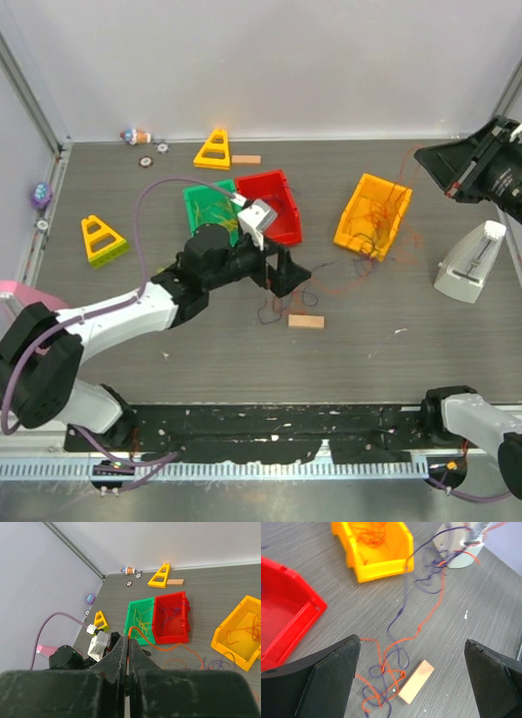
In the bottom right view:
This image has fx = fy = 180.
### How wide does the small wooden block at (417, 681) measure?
0.028 m

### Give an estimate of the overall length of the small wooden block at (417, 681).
0.076 m

